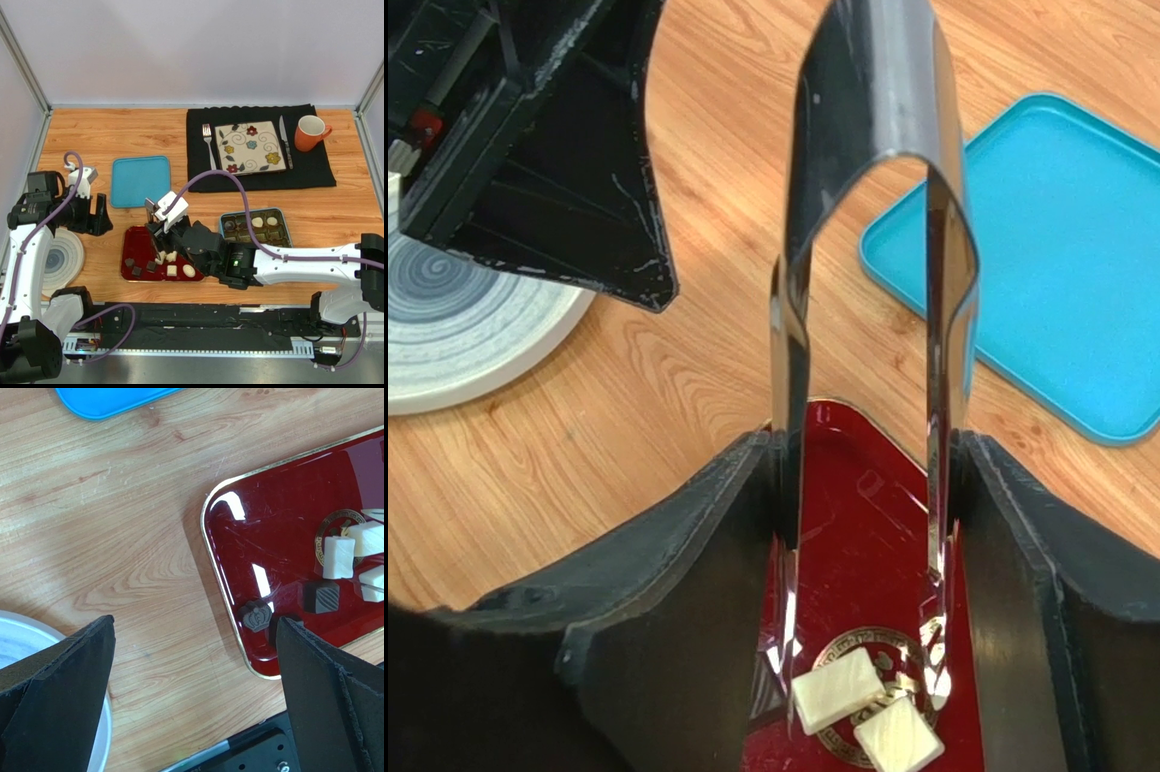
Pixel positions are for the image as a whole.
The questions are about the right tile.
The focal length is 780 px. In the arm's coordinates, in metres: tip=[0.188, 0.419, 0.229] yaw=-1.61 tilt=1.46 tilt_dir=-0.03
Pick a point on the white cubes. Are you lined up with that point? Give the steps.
White cubes: at (832, 695)
Going straight down, the gripper lands at: (867, 670)
Gap right in the picture ≈ -0.015 m
Gap up in the picture ≈ -0.011 m
Picture right, in the arm's axes = (cos(yaw), sin(yaw)) = (cos(-1.61), sin(-1.61)) = (-0.039, -0.999)
Picture up, in the arm's axes = (-sin(yaw), cos(yaw)) = (0.999, -0.039)
Move = gap right * picture right + gap up * picture up = -0.015 * (-0.039, -0.999) + (-0.011) * (0.999, -0.039) = (-0.010, 0.015) m
Goal = tip + move = (0.188, 0.419) + (-0.010, 0.015) = (0.178, 0.434) m
Length of the move = sqrt((-0.010)^2 + 0.015^2) = 0.018 m
Lined up (within 0.02 m)? 0.018 < 0.02, so yes
